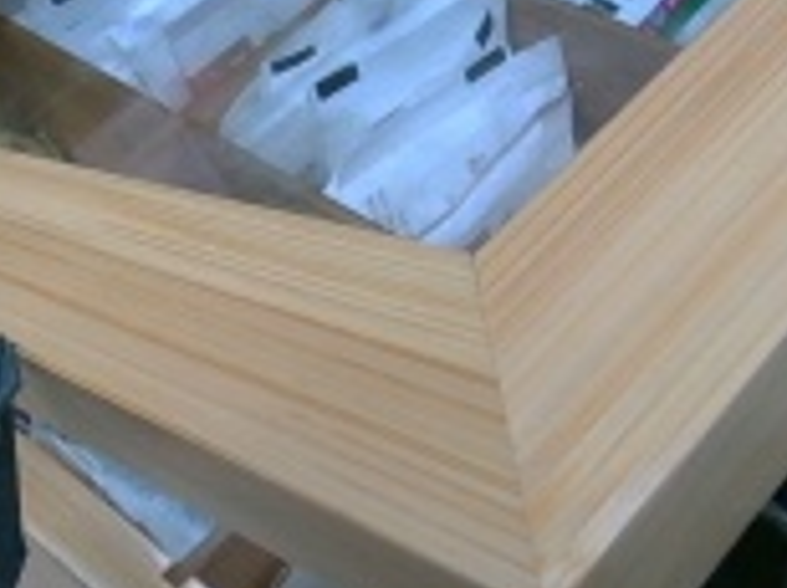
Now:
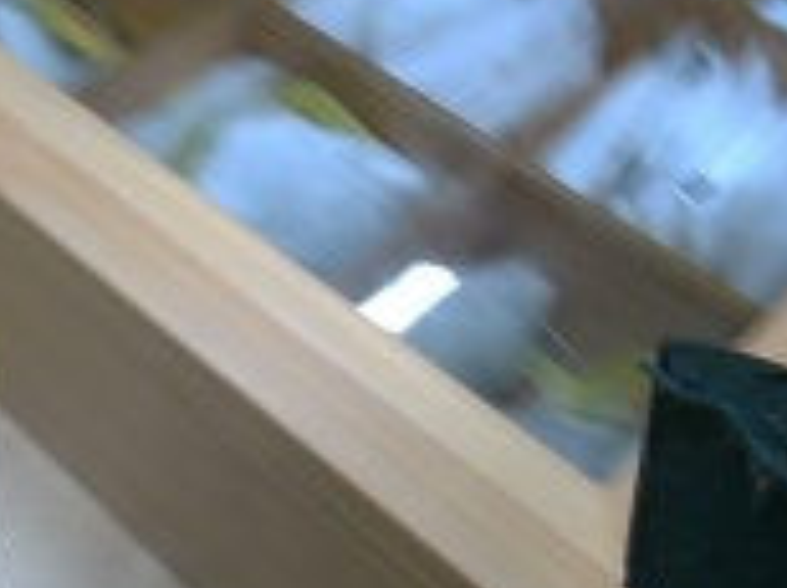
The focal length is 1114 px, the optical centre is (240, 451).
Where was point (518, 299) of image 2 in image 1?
hidden
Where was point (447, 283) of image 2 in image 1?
hidden
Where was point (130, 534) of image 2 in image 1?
out of view
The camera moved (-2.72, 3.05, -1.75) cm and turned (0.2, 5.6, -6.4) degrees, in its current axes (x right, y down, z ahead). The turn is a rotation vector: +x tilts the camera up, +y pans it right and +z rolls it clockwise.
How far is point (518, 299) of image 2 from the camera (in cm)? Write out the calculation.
In image 1: hidden, so can't triangulate
Estimated depth ≈ 20.9 cm
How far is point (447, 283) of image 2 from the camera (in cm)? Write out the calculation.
In image 1: hidden, so can't triangulate
Estimated depth ≈ 20.4 cm
